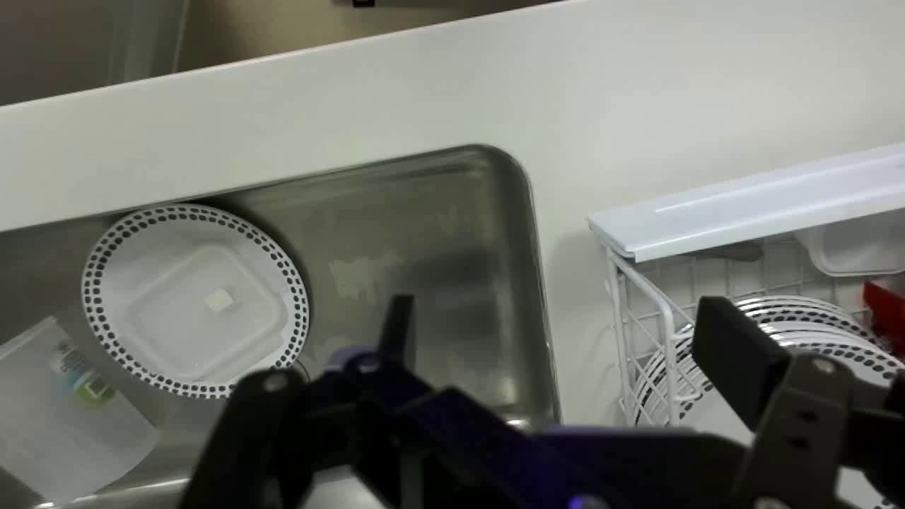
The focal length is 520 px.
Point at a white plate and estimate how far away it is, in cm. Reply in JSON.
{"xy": [196, 299], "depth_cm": 63.1}
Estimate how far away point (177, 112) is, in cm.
46.2
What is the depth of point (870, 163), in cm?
44.9
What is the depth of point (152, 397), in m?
0.680
